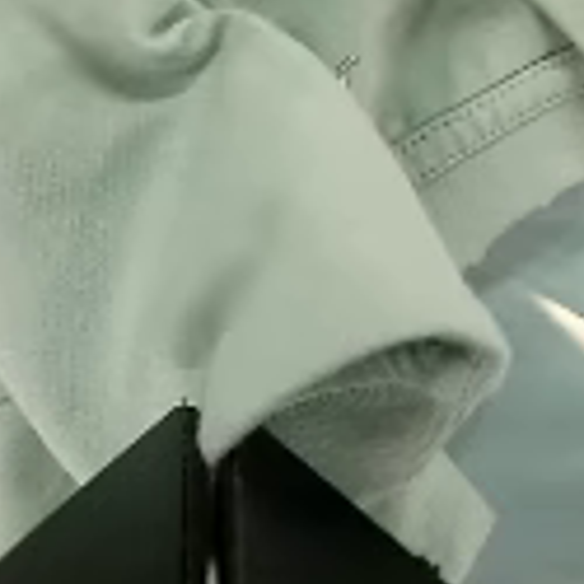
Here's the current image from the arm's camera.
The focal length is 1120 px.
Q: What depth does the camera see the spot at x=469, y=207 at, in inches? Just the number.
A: 9
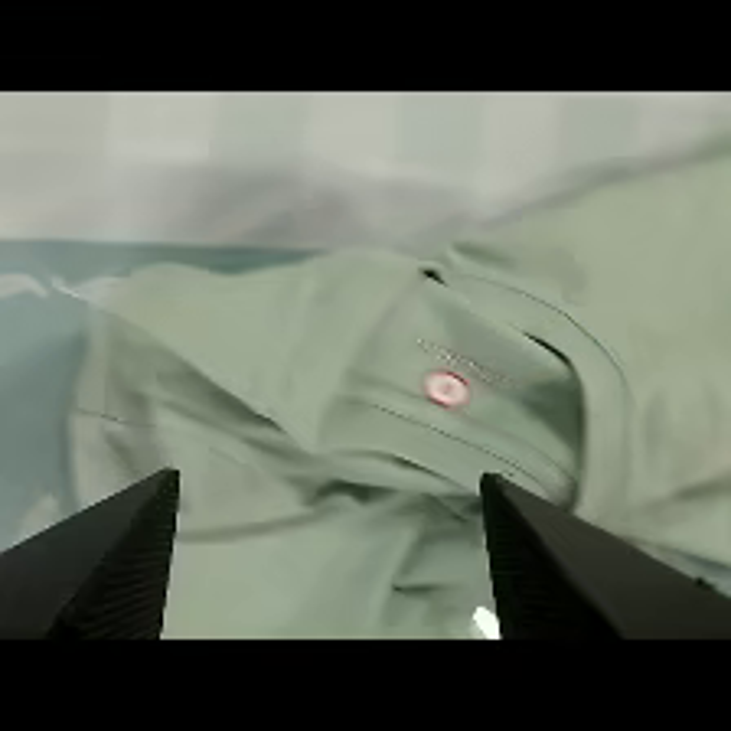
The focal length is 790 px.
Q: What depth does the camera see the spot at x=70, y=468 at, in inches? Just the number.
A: 13
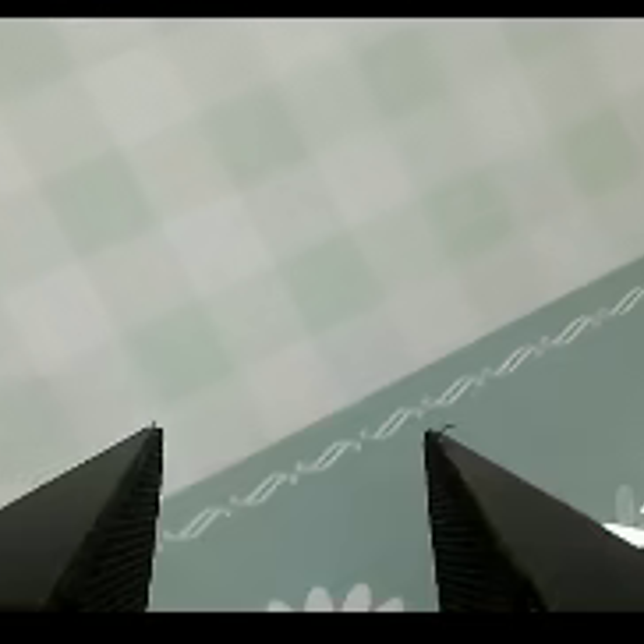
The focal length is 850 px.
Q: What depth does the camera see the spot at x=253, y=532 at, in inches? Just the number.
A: 16
